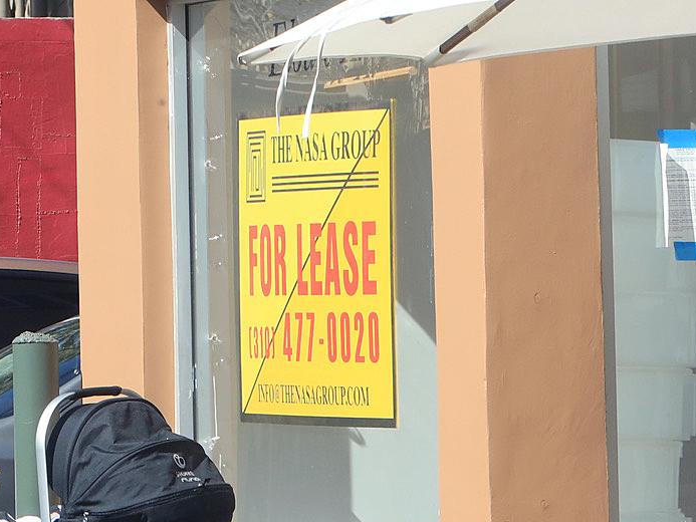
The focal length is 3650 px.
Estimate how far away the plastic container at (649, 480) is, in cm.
1358.6
